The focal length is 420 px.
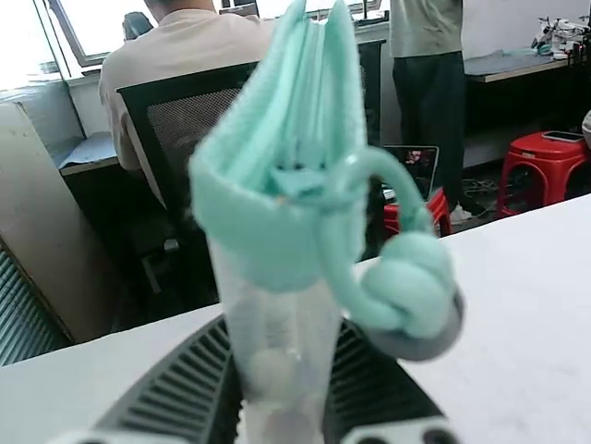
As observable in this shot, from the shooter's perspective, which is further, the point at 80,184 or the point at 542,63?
the point at 542,63

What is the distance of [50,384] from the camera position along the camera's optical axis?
43.6cm

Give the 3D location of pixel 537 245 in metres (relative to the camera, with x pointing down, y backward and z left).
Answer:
(0.028, -0.506, -0.290)

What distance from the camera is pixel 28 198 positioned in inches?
31.58

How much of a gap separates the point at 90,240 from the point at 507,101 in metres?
1.627

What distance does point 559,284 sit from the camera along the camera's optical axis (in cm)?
43.6

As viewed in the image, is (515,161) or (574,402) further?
(515,161)

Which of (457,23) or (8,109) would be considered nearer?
(8,109)

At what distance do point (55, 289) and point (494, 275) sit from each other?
0.758 metres

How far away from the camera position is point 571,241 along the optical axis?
1.633 ft

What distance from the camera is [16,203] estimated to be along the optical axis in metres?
0.760

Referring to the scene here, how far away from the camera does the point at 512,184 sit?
160.9 cm

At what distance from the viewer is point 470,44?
1859mm

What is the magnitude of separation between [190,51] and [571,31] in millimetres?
1511

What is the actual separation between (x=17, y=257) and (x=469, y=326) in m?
0.719

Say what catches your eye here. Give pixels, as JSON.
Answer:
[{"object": "pouch", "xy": [283, 184]}]

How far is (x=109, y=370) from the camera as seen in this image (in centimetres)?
44.0

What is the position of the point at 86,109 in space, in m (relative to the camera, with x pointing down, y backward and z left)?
(-0.391, -1.453, 0.732)
